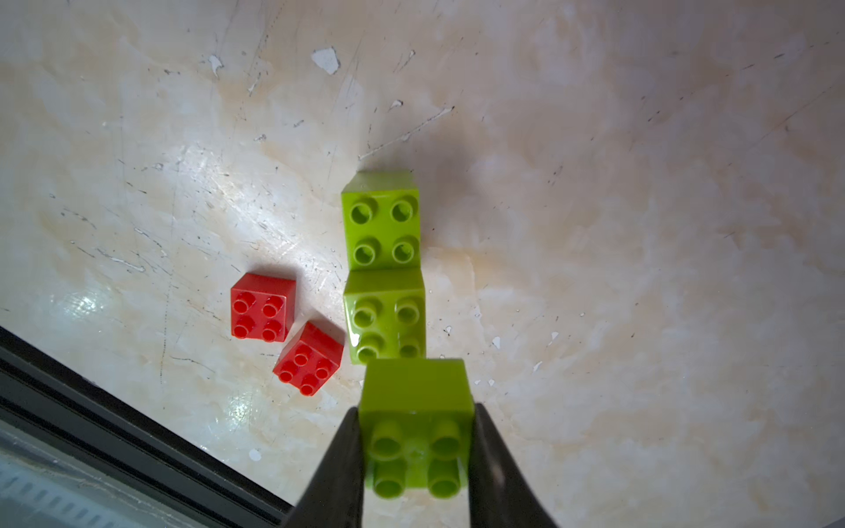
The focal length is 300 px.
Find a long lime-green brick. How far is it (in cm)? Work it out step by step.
Pixel: (385, 294)
Edges: (346, 318), (424, 314)
Apparent size = √((424 - 346)² + (318 - 314)²) = 78 px
True size ≈ 3.1 cm
Distance = focal length × true size / apparent size = 300 × 3.1 / 78 = 11.9 cm
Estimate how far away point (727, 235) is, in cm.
20.2
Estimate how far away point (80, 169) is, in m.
0.161
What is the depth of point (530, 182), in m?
0.180
